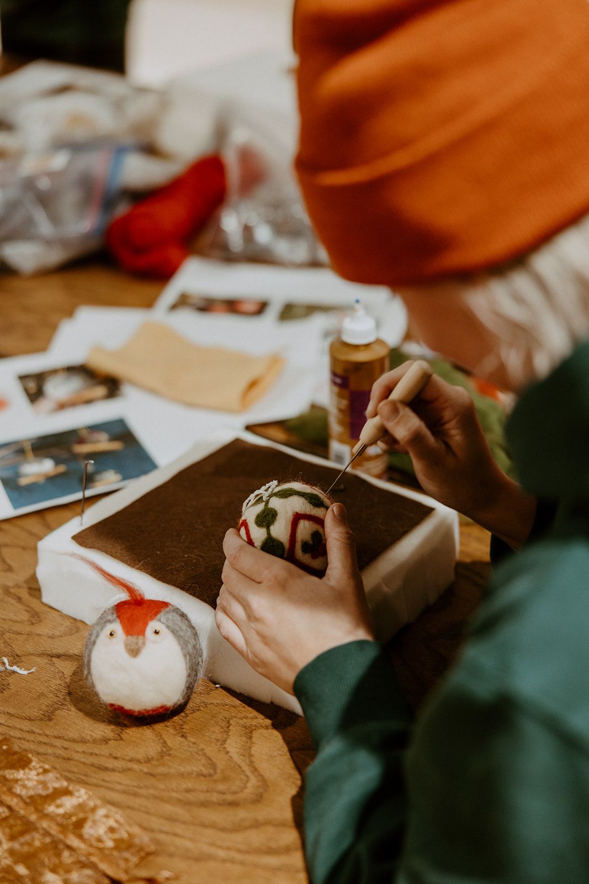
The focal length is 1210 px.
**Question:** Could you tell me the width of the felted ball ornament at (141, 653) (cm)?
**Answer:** 8.0

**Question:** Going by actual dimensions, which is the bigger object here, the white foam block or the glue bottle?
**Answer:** white foam block

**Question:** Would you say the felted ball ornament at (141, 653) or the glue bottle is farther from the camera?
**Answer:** glue bottle

